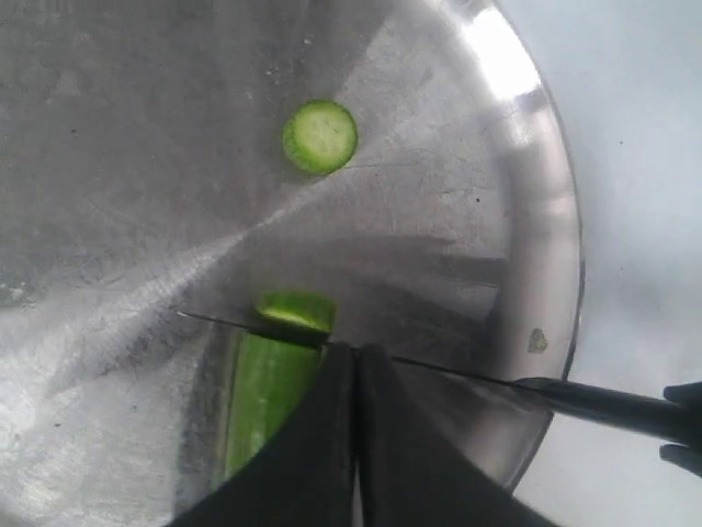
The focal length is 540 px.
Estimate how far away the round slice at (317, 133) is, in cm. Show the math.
Physical span ≈ 2.4 cm
Edge pixels: (295, 111), (346, 163)
Span in the image = √((346 − 295)² + (163 − 111)²) = 73 px
Depth = focal length × physical span / span in the image = 540 × 2.4 / 73 = 17.8 cm
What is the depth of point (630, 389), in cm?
22.9
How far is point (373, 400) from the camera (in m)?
0.09
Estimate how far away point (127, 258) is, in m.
0.16
